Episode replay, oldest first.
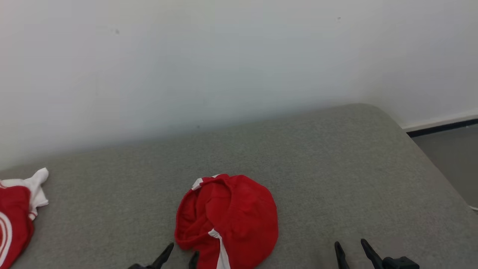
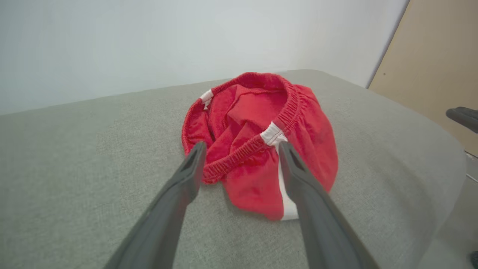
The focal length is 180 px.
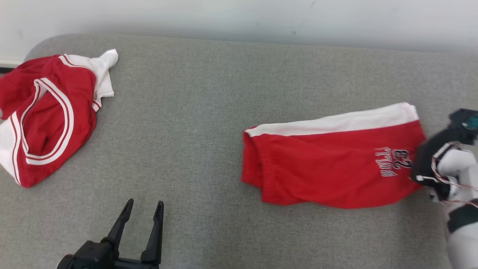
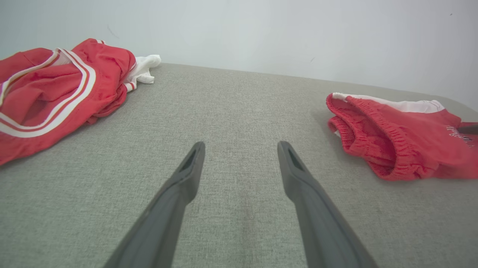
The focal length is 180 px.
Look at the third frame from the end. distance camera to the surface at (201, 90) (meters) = 0.399
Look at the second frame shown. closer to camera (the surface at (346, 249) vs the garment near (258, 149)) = surface at (346, 249)
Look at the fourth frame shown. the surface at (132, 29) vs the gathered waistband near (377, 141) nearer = gathered waistband near (377, 141)
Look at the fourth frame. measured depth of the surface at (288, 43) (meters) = 0.530
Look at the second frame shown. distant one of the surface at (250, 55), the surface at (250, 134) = surface at (250, 55)
